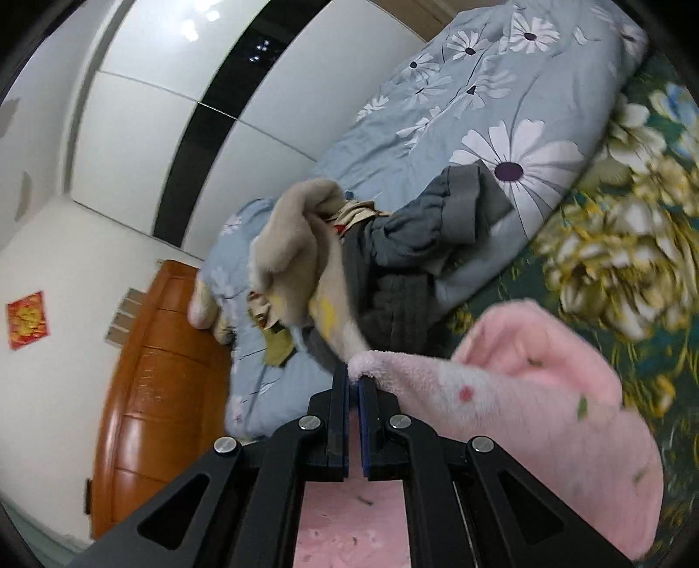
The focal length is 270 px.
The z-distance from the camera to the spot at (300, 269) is 0.388 m.
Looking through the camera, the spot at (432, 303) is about 0.337 m away.
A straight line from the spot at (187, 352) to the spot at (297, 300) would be 1.091 m long.
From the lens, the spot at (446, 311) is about 0.346 m away.
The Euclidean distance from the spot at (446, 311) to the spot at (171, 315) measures 1.419 m.
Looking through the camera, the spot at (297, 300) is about 0.410 m away.
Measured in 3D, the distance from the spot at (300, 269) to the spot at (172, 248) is 1.823 m.
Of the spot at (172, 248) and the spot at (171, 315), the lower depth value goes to the spot at (171, 315).
